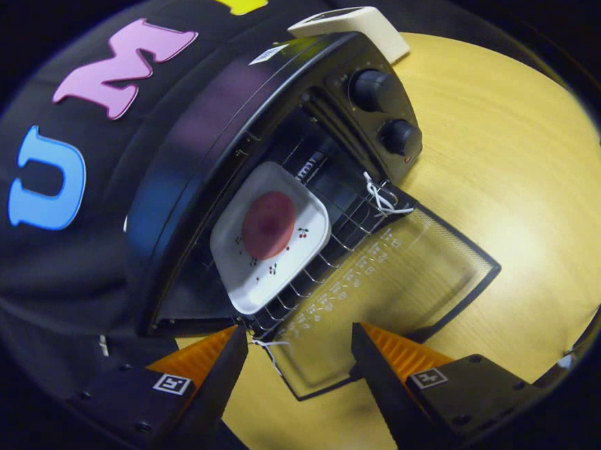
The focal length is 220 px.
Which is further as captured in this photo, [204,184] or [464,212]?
[464,212]

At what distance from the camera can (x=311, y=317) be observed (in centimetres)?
25.9

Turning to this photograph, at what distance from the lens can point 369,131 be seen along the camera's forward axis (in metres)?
0.15

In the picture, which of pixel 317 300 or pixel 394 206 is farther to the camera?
pixel 317 300

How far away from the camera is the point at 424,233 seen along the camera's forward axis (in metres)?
0.22

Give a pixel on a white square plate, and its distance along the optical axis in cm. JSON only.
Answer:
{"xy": [303, 246], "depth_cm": 19.9}

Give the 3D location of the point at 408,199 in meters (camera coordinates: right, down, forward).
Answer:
(0.101, -0.028, 0.194)

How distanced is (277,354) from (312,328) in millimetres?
78

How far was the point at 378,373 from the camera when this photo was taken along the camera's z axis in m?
0.09

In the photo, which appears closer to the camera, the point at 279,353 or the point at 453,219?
the point at 453,219

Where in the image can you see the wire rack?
(334, 235)

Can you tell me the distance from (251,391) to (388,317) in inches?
10.85

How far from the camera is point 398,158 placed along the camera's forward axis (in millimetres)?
191

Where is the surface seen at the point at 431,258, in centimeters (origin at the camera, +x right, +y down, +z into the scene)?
(13.7, 3.9, 20.5)

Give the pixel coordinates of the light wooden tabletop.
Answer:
(512, 186)

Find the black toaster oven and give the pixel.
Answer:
(196, 160)

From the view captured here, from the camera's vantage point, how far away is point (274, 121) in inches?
4.16

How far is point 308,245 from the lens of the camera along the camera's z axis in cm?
19.7

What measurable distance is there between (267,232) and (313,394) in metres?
0.26

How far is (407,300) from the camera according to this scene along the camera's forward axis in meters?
0.20

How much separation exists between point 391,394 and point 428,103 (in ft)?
1.22
